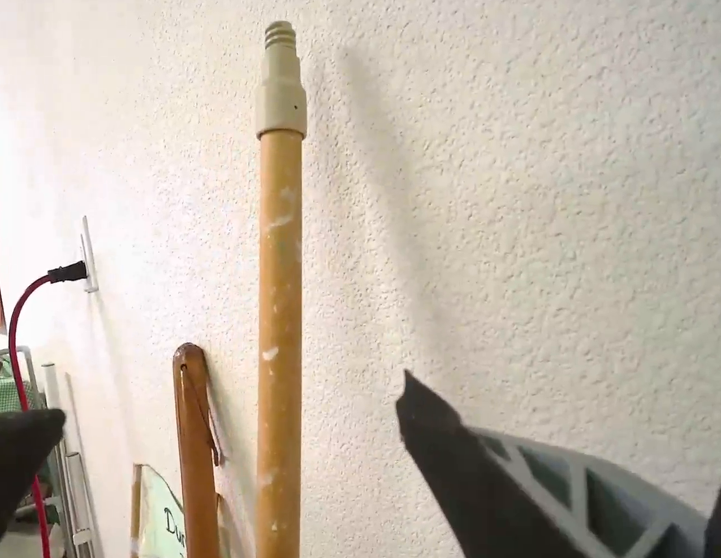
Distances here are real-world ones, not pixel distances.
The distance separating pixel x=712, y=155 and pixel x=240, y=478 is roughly 18 inches.
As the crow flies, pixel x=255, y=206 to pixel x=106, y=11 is 15 inches.
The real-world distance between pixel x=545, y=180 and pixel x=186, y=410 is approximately 15 inches.
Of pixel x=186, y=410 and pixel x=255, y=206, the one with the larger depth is pixel x=186, y=410.
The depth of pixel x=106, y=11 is 23 inches.
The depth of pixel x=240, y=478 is 20 inches.
